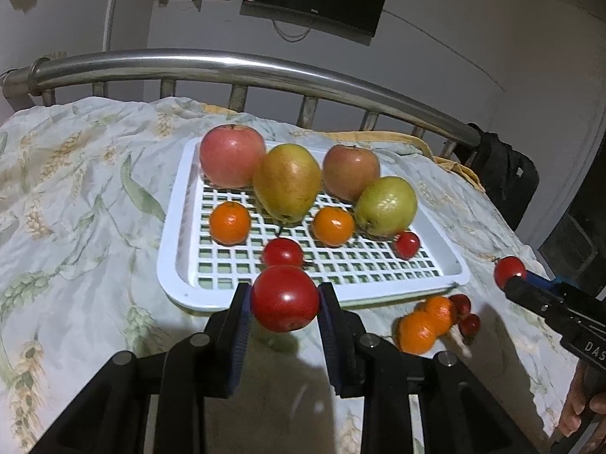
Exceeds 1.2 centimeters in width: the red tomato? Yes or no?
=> Yes.
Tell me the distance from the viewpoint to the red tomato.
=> 10.4 centimeters from the camera.
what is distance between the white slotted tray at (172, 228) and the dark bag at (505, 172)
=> 92.1 centimeters
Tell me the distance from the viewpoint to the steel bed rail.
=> Looks like 39.5 centimeters.
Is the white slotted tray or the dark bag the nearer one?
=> The white slotted tray is closest.
